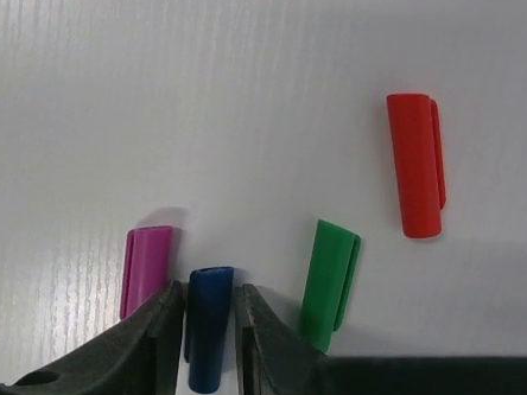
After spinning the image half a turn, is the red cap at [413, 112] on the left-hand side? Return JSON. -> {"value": "yes"}
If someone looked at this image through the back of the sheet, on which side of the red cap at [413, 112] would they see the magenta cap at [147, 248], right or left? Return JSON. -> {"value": "right"}
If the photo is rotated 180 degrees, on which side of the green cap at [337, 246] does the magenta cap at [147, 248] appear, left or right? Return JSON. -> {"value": "right"}
